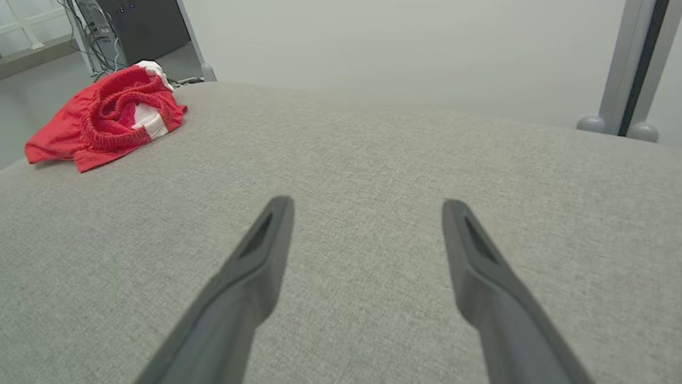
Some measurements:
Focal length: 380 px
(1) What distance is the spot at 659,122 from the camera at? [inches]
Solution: Somewhere near 20in.
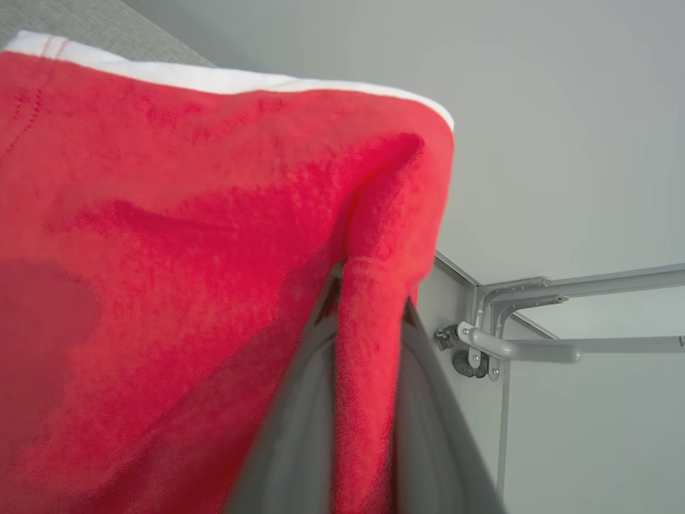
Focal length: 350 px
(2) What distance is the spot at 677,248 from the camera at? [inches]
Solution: Somewhere near 24in.
